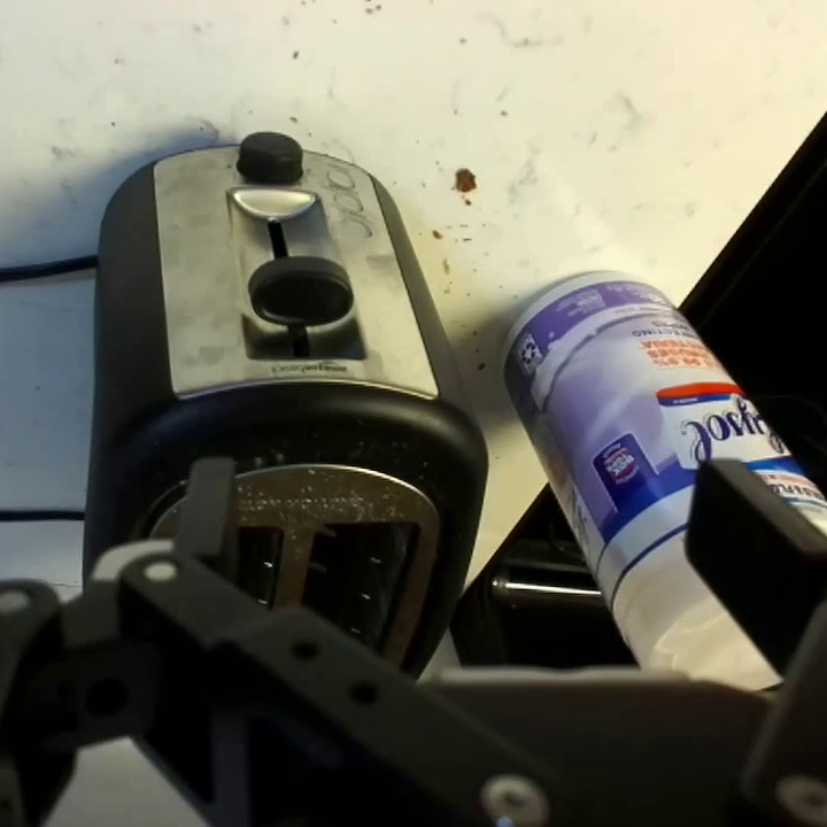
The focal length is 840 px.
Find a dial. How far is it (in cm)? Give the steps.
Location: (271, 157)
Endpoints: (238, 159), (302, 159)
Size in pixels = 302 - 238 = 64 px
True size ≈ 2.7 cm
Depth = focal length * true size / size in pixels = 840 * 2.7 / 64 = 35.4 cm
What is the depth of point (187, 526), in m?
0.130
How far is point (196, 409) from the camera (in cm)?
27.3
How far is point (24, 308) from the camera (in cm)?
44.4
